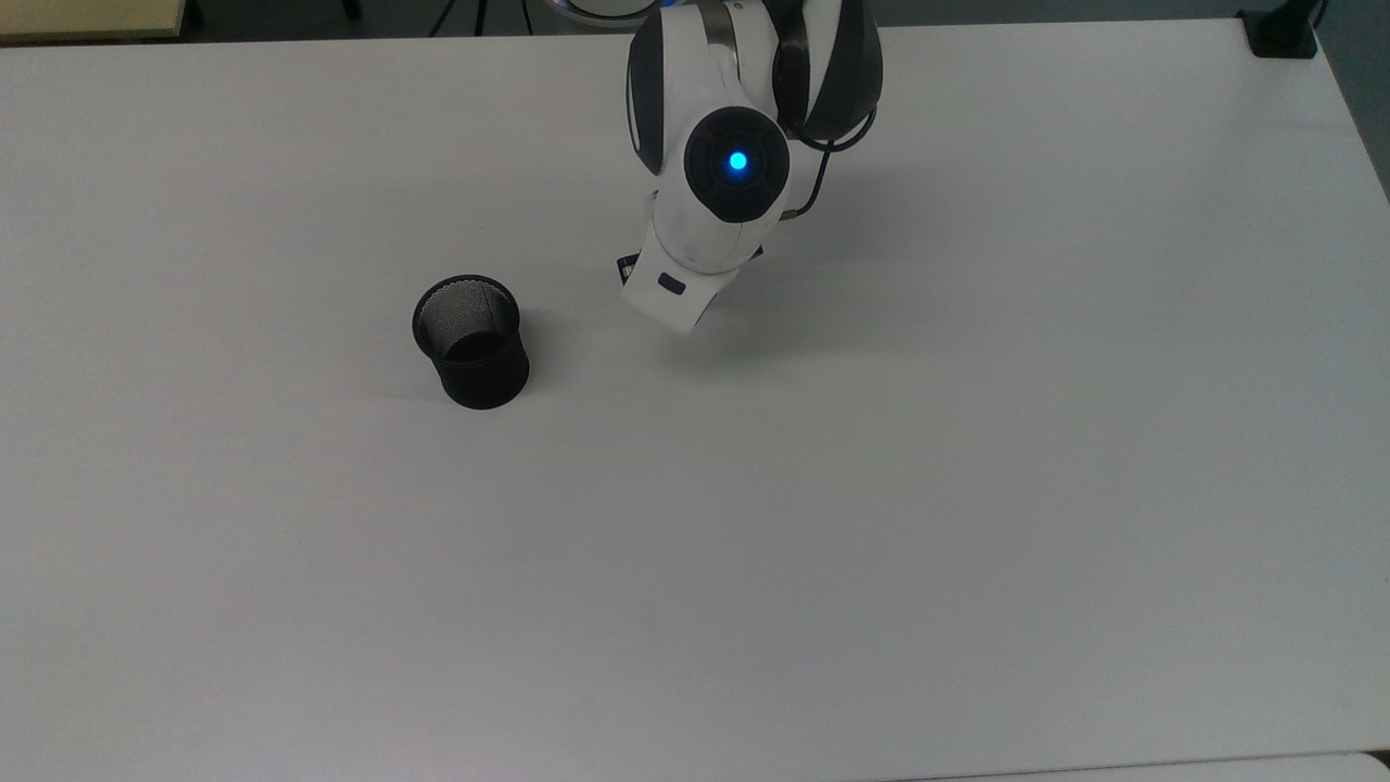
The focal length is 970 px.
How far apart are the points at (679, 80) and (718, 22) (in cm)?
5.5
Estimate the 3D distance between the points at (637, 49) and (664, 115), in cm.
5.4
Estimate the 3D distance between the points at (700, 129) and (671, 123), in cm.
3.6
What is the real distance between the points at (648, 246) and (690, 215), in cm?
12.0
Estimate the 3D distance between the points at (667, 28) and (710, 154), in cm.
10.8
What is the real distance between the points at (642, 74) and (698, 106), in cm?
6.3
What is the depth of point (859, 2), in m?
0.668
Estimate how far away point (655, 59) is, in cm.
65.3
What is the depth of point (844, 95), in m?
0.671
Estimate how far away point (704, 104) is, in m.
0.619
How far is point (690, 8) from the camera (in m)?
0.667
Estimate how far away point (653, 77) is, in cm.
65.4
